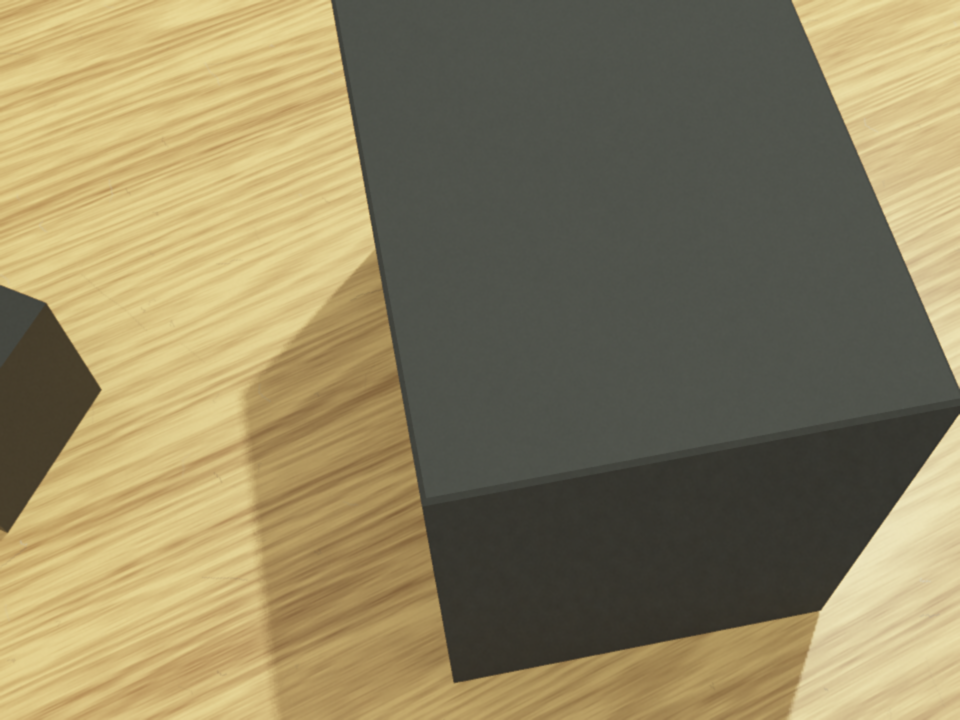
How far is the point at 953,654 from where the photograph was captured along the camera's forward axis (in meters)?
0.256

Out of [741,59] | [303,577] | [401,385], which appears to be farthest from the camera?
[303,577]

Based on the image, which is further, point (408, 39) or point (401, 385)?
point (408, 39)

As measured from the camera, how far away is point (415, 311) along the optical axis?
0.185 m

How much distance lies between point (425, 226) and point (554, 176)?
0.074ft

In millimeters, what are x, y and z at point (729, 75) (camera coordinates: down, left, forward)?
(-48, -42, 206)

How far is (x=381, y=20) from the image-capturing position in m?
0.214

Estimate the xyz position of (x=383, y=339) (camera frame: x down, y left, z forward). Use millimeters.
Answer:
(-5, 23, 297)

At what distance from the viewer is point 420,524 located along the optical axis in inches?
10.78

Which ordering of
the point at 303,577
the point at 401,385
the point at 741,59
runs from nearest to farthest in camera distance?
1. the point at 401,385
2. the point at 741,59
3. the point at 303,577

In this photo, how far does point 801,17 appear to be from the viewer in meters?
0.344

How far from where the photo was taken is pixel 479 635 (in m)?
0.229

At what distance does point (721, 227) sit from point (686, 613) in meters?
0.088

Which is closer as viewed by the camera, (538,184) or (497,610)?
(538,184)

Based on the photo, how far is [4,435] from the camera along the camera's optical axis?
0.260 meters

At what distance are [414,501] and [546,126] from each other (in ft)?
0.346

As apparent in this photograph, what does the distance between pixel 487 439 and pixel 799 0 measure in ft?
0.738

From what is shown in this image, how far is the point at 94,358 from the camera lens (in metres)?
0.297

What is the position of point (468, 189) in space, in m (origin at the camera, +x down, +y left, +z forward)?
(-0.027, 0.002, 0.196)

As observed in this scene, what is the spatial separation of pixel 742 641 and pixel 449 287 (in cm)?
11.7

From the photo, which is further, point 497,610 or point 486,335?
point 497,610

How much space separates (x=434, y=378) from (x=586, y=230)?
35mm

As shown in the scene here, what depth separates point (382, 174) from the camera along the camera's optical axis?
198 mm
